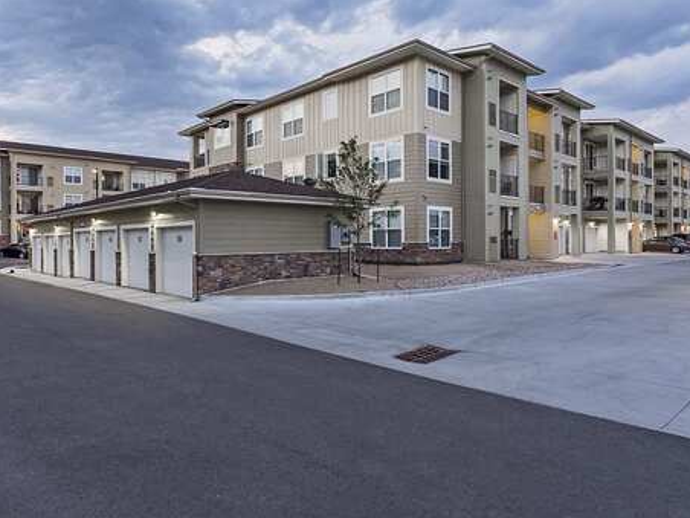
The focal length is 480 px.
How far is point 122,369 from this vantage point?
6927 mm

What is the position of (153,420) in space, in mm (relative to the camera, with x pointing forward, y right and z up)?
(4965, -2024, -1699)

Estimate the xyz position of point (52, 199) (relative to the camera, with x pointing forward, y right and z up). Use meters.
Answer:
(50.90, -32.82, 6.68)

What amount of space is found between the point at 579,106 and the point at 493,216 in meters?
16.9

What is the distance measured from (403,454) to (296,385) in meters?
2.27

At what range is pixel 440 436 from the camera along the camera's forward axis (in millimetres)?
4881

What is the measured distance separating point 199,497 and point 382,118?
22.7 m

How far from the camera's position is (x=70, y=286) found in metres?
19.5

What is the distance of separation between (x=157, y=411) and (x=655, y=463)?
478cm

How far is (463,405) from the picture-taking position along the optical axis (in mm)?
5847

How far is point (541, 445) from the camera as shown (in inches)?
188

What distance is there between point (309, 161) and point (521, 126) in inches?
490

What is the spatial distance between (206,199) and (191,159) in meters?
26.9

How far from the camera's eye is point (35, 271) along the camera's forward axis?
28605 millimetres

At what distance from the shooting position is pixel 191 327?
10405 mm

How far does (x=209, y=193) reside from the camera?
14.7m

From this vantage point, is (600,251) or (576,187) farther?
(600,251)

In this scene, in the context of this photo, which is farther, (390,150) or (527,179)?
(527,179)

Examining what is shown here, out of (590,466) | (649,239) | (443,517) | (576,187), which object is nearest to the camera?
(443,517)

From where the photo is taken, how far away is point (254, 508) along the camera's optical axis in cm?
342

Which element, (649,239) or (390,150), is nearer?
(390,150)

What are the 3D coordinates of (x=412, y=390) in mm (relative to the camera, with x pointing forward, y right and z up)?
(6374, 846, -1676)

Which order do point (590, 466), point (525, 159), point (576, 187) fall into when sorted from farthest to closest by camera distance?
point (576, 187)
point (525, 159)
point (590, 466)
